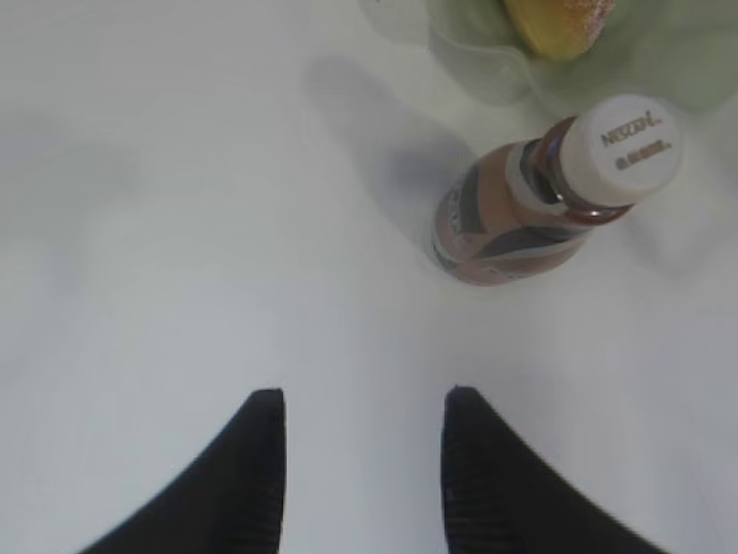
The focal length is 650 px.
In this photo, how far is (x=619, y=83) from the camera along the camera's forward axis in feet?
1.23

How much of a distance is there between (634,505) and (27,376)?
0.32 meters

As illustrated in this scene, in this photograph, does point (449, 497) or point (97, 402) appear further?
point (97, 402)

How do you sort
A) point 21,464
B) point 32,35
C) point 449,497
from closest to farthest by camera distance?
point 449,497 < point 21,464 < point 32,35

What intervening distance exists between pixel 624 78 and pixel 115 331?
0.31m

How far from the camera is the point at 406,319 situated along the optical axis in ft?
1.16

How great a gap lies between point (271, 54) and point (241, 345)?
0.16 meters

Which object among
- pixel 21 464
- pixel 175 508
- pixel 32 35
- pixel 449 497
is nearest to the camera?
pixel 175 508

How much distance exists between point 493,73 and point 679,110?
0.11 metres

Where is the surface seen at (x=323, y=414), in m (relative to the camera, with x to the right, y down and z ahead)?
(-0.024, 0.072, 0.341)

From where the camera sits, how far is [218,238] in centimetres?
34.4

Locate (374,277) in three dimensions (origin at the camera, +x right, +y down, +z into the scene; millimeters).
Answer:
(3, 0, 352)

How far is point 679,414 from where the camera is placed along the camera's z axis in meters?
0.36

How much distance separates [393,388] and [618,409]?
0.12 meters

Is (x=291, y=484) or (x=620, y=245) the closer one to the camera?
(x=291, y=484)

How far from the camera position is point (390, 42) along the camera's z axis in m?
0.37

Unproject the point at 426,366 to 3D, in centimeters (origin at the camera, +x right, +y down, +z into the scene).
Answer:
(3.1, 4.8, 35.0)

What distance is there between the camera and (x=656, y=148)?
0.644ft

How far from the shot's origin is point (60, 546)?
12.52 inches

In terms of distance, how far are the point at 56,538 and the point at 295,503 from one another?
0.12 m

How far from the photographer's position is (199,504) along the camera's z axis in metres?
0.08

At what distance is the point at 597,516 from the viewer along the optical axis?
0.260ft
